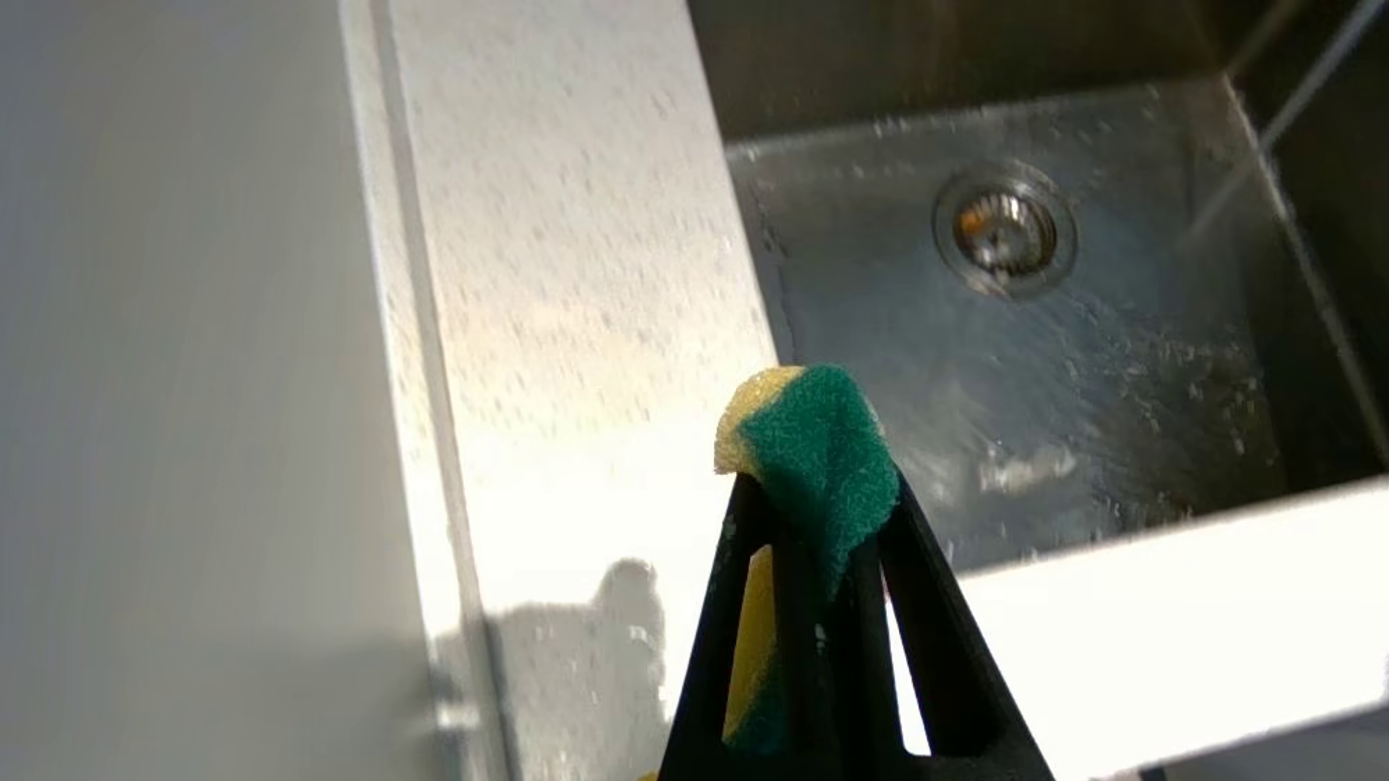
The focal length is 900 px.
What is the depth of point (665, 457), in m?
0.429
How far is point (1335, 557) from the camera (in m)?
0.443
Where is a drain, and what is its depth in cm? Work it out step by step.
Pixel: (1005, 227)
Opposite edges: (972, 169), (1035, 293)
Apparent size = sqrt((1035 - 972)^2 + (293 - 169)^2) = 139 px
Actual size ≈ 11.9 cm
Distance from the camera = focal length * actual size / apparent size = 900 * 11.9 / 139 = 77.1 cm
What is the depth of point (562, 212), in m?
0.453
